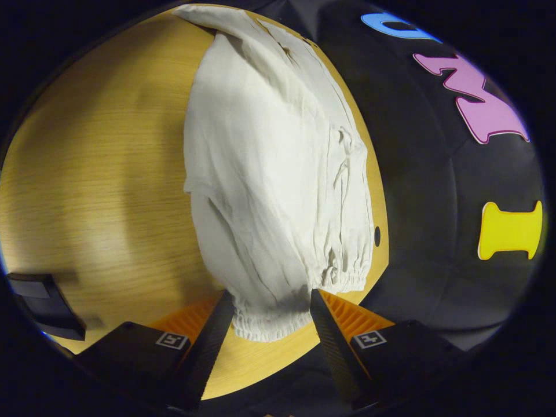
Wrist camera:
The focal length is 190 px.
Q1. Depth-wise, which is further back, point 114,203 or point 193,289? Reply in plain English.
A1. Point 193,289, it's more distant.

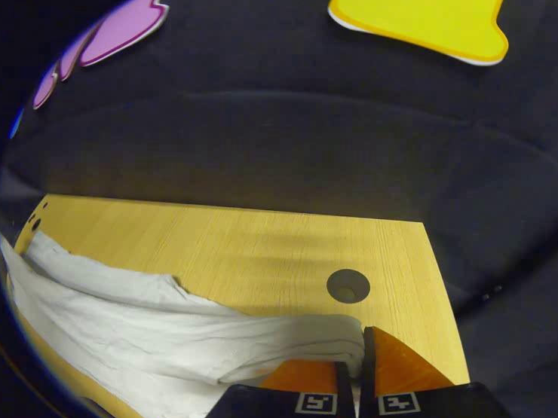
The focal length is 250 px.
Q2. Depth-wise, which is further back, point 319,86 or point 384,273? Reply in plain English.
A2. Point 384,273, it's more distant.

